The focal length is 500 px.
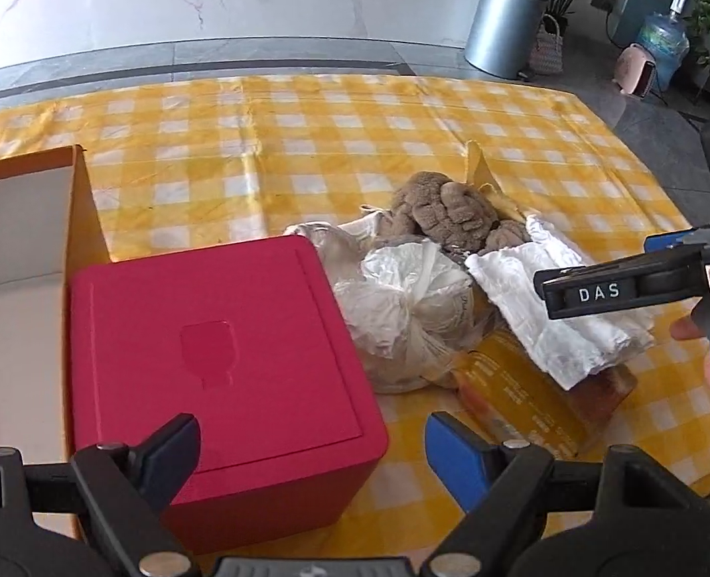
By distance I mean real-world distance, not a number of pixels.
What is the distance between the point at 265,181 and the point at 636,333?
0.33m

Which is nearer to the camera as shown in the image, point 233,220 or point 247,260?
point 247,260

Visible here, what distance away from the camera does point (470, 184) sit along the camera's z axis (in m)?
0.41

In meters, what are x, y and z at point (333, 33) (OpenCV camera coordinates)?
(-0.062, -0.923, 1.629)

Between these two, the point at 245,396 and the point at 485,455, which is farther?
the point at 245,396

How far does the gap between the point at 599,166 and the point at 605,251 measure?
17.2cm

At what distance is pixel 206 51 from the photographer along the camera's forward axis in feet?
4.77

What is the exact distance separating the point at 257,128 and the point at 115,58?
1.26m

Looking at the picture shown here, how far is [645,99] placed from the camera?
1.98m

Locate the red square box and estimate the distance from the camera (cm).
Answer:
(216, 364), 18.8 cm

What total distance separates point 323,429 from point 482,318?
199 millimetres

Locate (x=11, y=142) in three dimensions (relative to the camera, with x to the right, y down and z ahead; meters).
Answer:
(-0.369, -0.164, 0.429)

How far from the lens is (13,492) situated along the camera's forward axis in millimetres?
66

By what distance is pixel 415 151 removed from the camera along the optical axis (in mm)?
509

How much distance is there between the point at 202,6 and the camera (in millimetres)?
1411

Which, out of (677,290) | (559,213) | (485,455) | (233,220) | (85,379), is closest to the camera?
(485,455)

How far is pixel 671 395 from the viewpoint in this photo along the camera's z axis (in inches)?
14.43

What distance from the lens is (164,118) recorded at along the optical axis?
0.49 m
